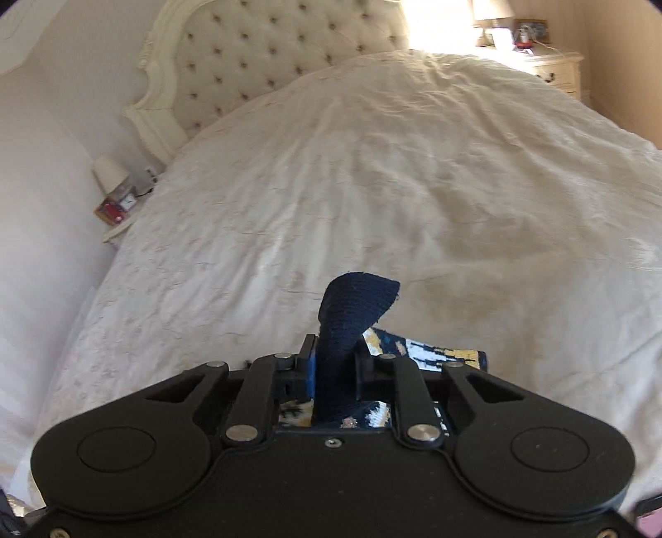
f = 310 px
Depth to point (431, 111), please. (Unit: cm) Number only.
74.8
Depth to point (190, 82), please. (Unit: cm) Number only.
127.8
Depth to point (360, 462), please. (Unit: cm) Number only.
5.0
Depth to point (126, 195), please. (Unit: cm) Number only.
162.5
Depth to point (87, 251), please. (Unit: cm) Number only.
150.6
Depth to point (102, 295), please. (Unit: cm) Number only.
86.9
